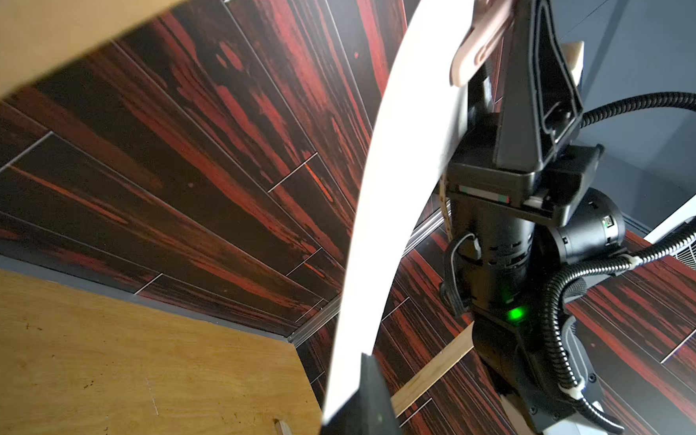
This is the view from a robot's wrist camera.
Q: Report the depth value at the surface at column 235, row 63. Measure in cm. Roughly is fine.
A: It's roughly 32 cm from the lens.
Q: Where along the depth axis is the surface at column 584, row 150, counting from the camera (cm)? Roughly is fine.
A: Around 14 cm.
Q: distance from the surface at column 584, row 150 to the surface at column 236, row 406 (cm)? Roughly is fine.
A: About 57 cm apart.
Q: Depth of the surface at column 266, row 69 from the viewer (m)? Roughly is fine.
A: That's 0.34 m.
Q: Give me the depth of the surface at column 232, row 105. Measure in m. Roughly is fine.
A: The surface at column 232, row 105 sits about 0.35 m away.
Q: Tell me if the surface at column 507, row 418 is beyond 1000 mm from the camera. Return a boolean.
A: false
